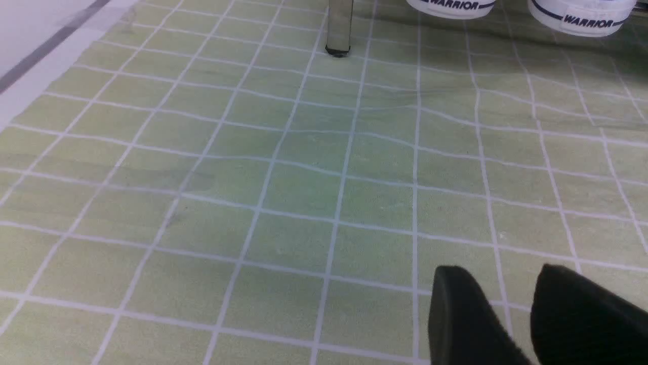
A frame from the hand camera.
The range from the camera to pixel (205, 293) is 24.9 cm.
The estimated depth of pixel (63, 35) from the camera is 44.2 cm.
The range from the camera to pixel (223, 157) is 33.2 cm.
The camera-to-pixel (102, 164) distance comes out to 31.7 cm.
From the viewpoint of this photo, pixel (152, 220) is 28.4 cm away.
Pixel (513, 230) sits 30.2 cm from the camera.
